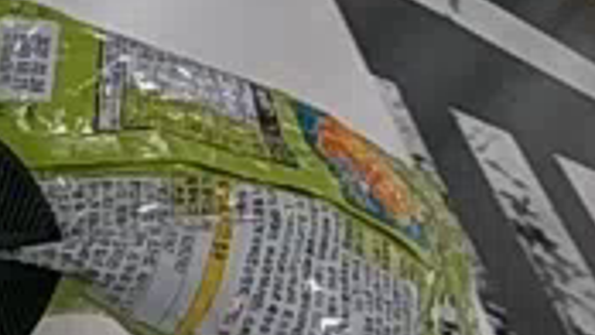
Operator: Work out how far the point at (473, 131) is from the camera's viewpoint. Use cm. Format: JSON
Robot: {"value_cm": 302.0}
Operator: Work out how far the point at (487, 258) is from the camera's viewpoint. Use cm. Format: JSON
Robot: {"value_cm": 236.7}
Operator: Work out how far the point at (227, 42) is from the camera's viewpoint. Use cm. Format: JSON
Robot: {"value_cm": 63.4}
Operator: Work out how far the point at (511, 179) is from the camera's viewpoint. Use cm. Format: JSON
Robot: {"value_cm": 292.8}
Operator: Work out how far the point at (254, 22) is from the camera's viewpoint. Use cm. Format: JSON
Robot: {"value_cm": 69.1}
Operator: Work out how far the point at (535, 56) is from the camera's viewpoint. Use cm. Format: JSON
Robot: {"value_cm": 441.9}
